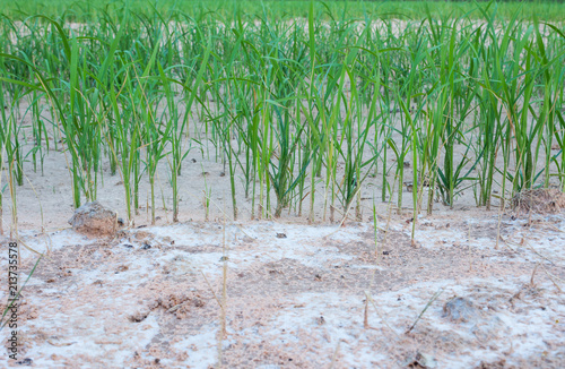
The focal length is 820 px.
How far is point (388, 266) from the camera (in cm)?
143.5
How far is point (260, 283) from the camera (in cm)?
136.7
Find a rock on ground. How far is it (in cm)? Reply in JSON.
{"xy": [94, 220], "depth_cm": 152.3}
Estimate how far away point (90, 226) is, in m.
1.525
